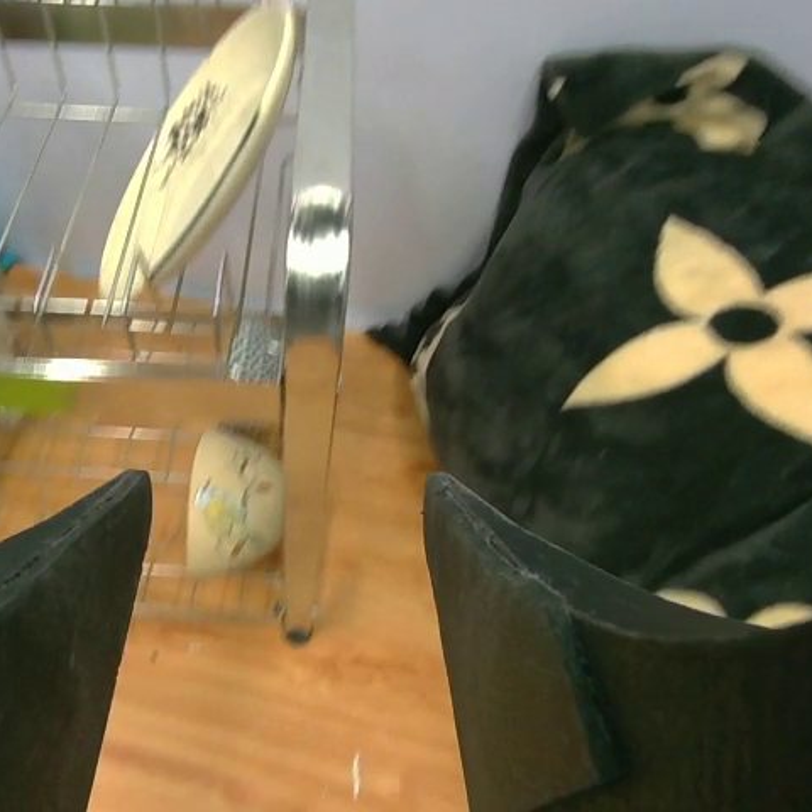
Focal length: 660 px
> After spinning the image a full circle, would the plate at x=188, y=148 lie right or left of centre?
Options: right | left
left
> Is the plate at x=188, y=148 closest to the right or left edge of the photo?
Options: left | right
left
